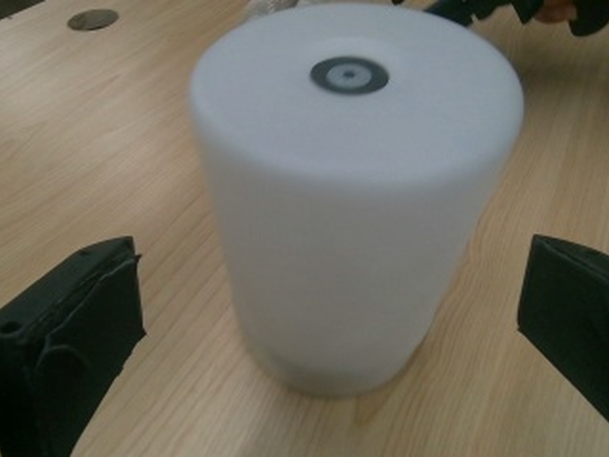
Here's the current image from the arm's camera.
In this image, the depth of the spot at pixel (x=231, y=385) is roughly 7 in.
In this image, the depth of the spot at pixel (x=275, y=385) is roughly 7 in.
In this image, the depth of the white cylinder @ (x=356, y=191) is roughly 3 in.
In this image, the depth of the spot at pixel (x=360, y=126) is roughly 4 in.
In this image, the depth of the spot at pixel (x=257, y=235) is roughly 4 in.
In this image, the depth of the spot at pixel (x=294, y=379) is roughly 7 in.
